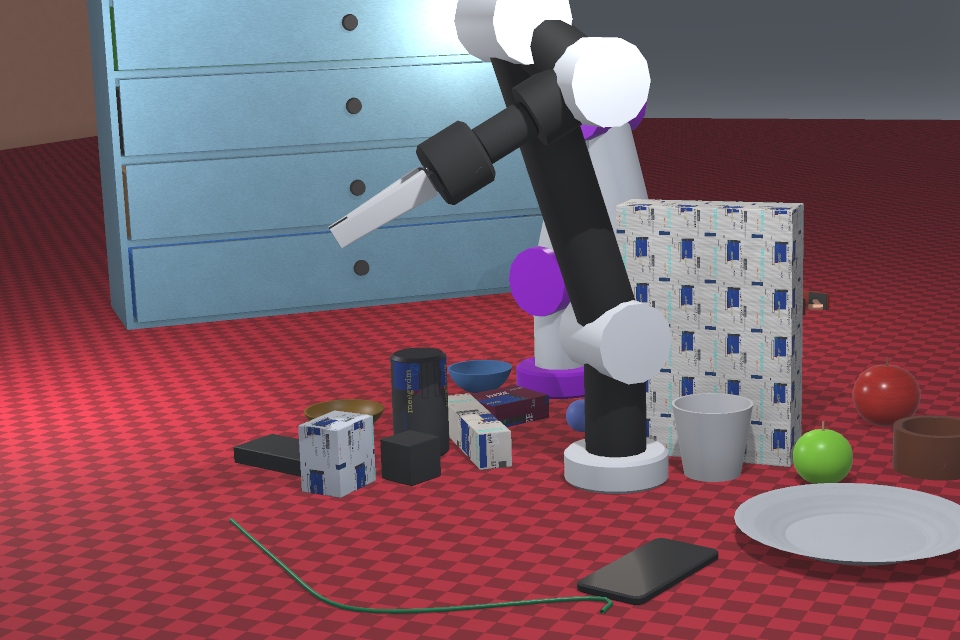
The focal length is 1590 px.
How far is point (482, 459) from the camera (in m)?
1.820
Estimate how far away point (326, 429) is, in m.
1.729
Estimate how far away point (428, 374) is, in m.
1.847
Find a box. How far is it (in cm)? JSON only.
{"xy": [479, 433], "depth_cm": 181.5}
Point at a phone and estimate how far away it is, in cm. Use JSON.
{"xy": [647, 571], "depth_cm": 146.9}
